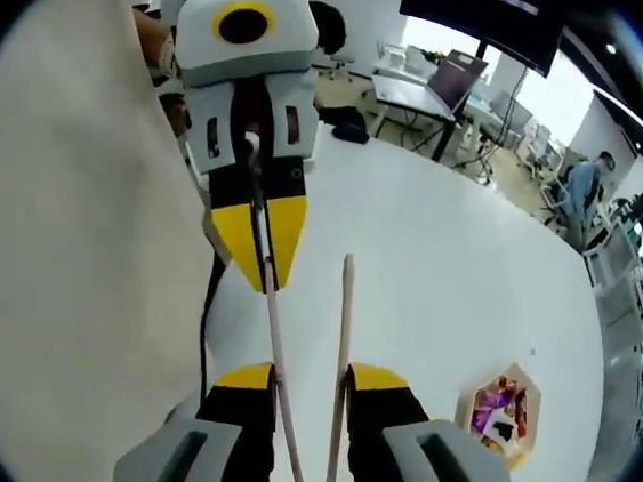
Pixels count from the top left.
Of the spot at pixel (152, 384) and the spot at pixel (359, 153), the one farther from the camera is the spot at pixel (359, 153).
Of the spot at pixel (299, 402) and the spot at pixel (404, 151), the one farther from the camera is the spot at pixel (404, 151).
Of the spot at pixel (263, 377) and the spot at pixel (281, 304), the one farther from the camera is the spot at pixel (281, 304).
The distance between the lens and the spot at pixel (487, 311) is 13.8 inches.
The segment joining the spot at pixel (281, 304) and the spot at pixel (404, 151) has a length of 21.1 inches.
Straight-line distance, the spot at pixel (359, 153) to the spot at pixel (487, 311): 17.8 inches.
